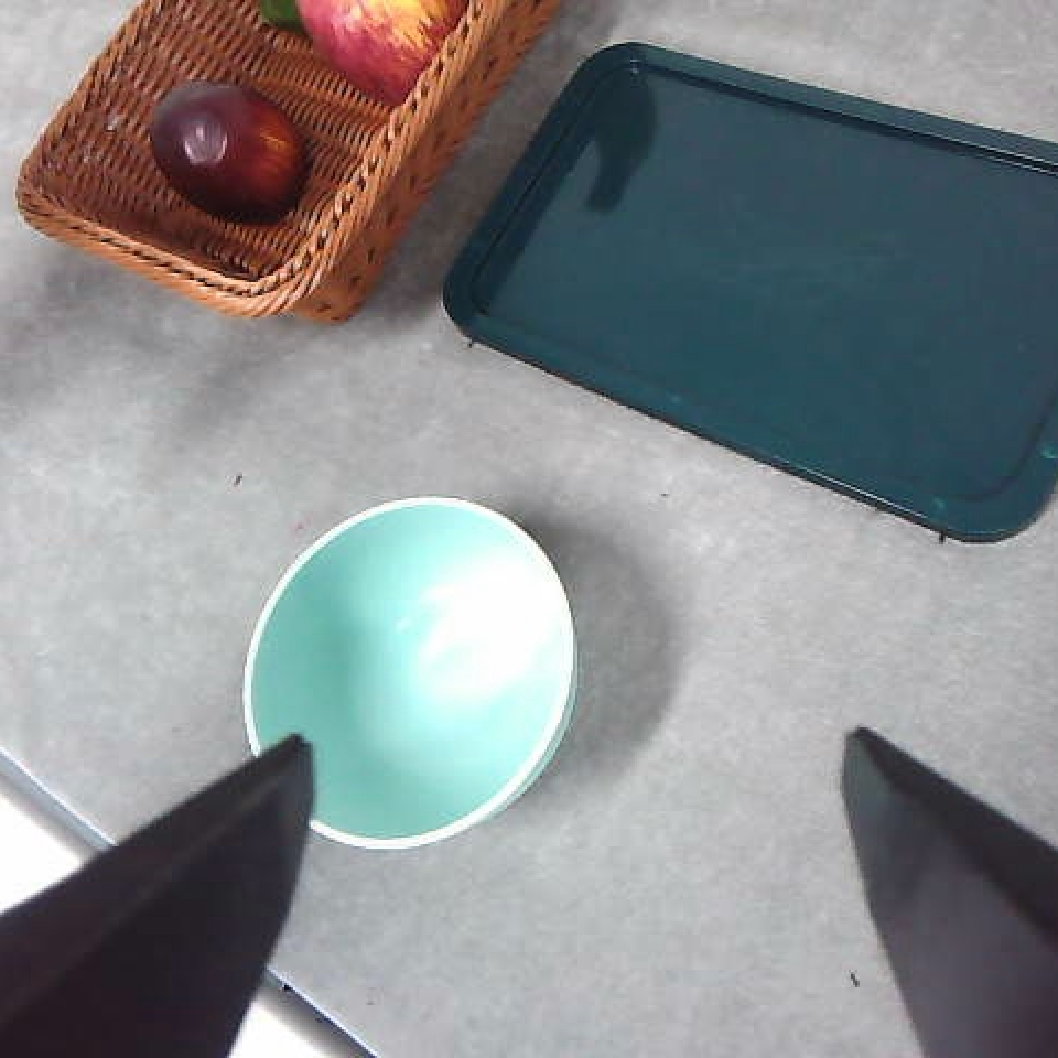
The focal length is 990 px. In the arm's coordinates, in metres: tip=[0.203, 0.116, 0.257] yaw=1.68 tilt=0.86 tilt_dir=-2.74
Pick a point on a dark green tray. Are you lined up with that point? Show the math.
Dark green tray: at (814, 274)
Going straight down, the gripper lands at: (801, 911)
Error right in the picture ≈ 0.027 m
Error up in the picture ≈ 0.240 m
Picture right, in the arm's axes = (cos(yaw), sin(yaw)) = (cos(1.68), sin(1.68)) = (-0.109, 0.994)
Picture up, in the arm's axes = (-sin(yaw), cos(yaw)) = (-0.994, -0.109)
Move = error right × picture right + error up × picture up = 0.027 × (-0.109, 0.994) + 0.240 × (-0.994, -0.109) = (-0.242, 0.001) m
New position = tip + move = (0.203, 0.116) + (-0.242, 0.001) = (-0.039, 0.117) m
Length of the move = √((-0.242)² + 0.001²) = 0.242 m
Lined up (within 0.02 m)? 0.242 ≥ 0.02, so no
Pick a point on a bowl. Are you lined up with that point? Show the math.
Bowl: at (411, 668)
Going straight down, the gripper lands at: (801, 911)
Error right in the picture ≈ -0.142 m
Error up in the picture ≈ 0.090 m
Picture right, in the arm's axes = (cos(yaw), sin(yaw)) = (cos(1.68), sin(1.68)) = (-0.109, 0.994)
Picture up, in the arm's axes = (-sin(yaw), cos(yaw)) = (-0.994, -0.109)
Move = error right × picture right + error up × picture up = -0.142 × (-0.109, 0.994) + 0.090 × (-0.994, -0.109) = (-0.074, -0.151) m
New position = tip + move = (0.203, 0.116) + (-0.074, -0.151) = (0.129, -0.035) m
Length of the move = √((-0.074)² + (-0.151)²) = 0.168 m
Lined up (within 0.02 m)? 0.168 ≥ 0.02, so no
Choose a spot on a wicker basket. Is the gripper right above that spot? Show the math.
Wicker basket: at (329, 232)
Going straight down, the gripper lands at: (801, 911)
Error right in the picture ≈ -0.158 m
Error up in the picture ≈ 0.255 m
Picture right, in the arm's axes = (cos(yaw), sin(yaw)) = (cos(1.68), sin(1.68)) = (-0.109, 0.994)
Picture up, in the arm's axes = (-sin(yaw), cos(yaw)) = (-0.994, -0.109)
Move = error right × picture right + error up × picture up = -0.158 × (-0.109, 0.994) + 0.255 × (-0.994, -0.109) = (-0.236, -0.185) m
New position = tip + move = (0.203, 0.116) + (-0.236, -0.185) = (-0.033, -0.069) m
Length of the move = √((-0.236)² + (-0.185)²) = 0.300 m
Lined up (within 0.02 m)? 0.300 ≥ 0.02, so no
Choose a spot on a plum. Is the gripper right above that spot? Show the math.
Plum: at (232, 150)
Going straight down, the gripper lands at: (801, 911)
Error right in the picture ≈ -0.217 m
Error up in the picture ≈ 0.320 m
Picture right, in the arm's axes = (cos(yaw), sin(yaw)) = (cos(1.68), sin(1.68)) = (-0.109, 0.994)
Picture up, in the arm's axes = (-sin(yaw), cos(yaw)) = (-0.994, -0.109)
Move = error right × picture right + error up × picture up = -0.217 × (-0.109, 0.994) + 0.320 × (-0.994, -0.109) = (-0.294, -0.251) m
New position = tip + move = (0.203, 0.116) + (-0.294, -0.251) = (-0.091, -0.135) m
Length of the move = √((-0.294)² + (-0.251)²) = 0.387 m
Lined up (within 0.02 m)? 0.387 ≥ 0.02, so no
